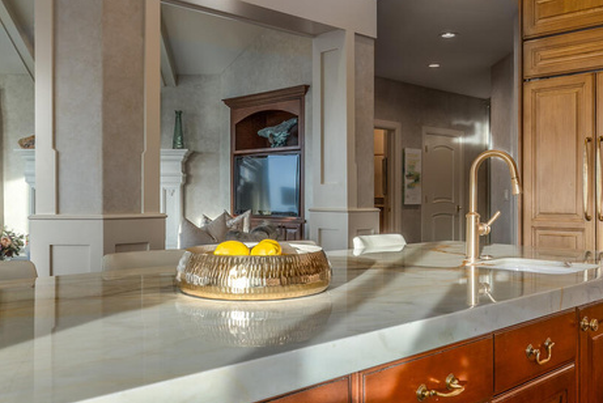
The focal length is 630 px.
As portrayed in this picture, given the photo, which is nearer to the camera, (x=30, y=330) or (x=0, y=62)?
(x=30, y=330)

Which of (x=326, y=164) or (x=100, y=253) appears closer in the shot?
(x=100, y=253)

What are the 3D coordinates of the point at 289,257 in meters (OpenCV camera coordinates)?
(-0.02, 0.11, 1.28)

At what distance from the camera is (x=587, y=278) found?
1618 millimetres

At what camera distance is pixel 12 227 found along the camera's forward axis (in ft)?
28.8

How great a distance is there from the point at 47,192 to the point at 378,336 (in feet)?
8.84

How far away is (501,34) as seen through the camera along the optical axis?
5.84 meters

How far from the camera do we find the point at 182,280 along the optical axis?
4.42 feet

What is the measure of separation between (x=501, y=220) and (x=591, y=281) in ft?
23.3

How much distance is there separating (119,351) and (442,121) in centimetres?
828

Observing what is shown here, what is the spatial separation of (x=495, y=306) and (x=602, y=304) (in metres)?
0.60

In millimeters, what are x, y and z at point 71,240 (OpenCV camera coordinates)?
(-1162, 195, 3228)

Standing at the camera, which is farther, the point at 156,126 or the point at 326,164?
the point at 326,164

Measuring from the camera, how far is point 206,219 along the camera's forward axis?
692cm

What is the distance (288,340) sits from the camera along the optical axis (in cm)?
92

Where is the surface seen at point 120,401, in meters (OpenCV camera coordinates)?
(-0.19, 0.21, 0.68)

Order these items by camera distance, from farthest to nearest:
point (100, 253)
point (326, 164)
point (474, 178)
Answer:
1. point (326, 164)
2. point (100, 253)
3. point (474, 178)

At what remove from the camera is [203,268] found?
130cm

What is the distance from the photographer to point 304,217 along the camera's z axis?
21.0 ft

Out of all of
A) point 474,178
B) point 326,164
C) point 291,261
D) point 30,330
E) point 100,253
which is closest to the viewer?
point 30,330

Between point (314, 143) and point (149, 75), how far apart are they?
1589mm

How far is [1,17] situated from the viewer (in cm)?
667

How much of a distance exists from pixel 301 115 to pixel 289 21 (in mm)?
2080
